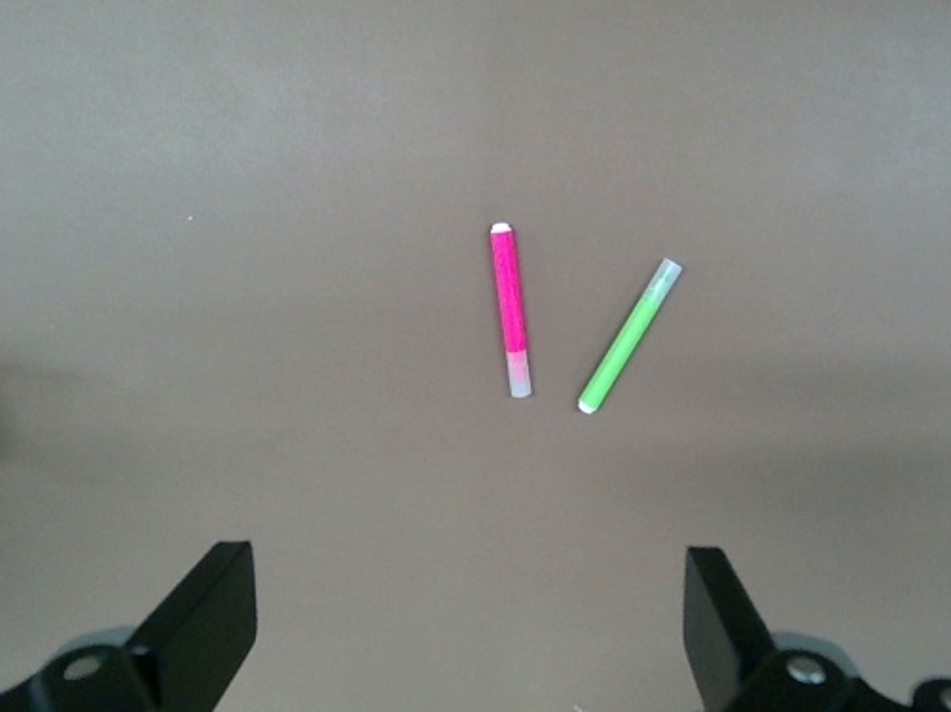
Input: Is the gap between the fingertips and the lime green pen at (631, 338) smaller than 200 mm?
Output: No
